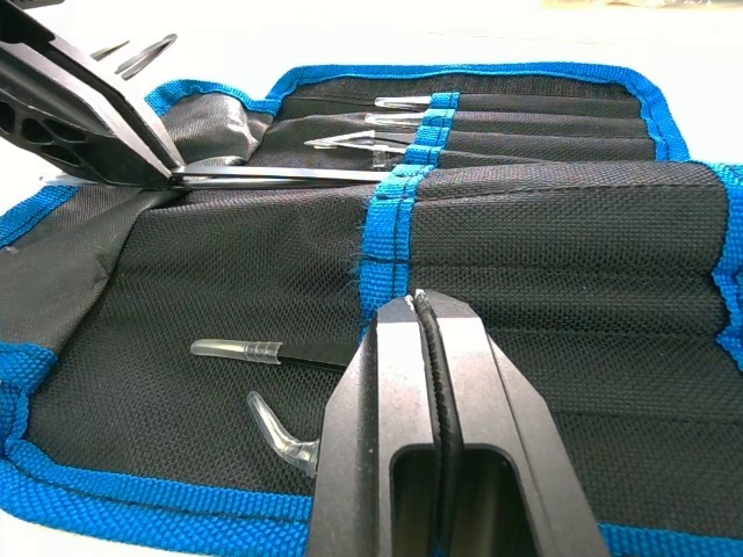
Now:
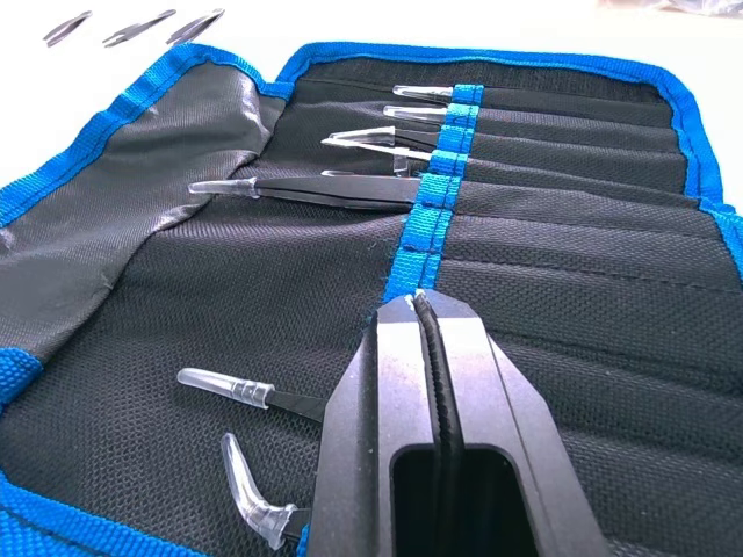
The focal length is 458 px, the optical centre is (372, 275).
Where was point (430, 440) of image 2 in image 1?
on the gripper
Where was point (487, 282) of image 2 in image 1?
hidden
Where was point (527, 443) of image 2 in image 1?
on the gripper
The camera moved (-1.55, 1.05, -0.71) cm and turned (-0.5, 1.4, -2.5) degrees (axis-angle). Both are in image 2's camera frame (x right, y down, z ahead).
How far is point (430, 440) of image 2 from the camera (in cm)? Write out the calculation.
In image 1: it moves with the camera, so can't triangulate
Depth ~ 5.8 cm
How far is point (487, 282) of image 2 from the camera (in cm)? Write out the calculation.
In image 1: hidden, so can't triangulate
Depth ~ 11.7 cm
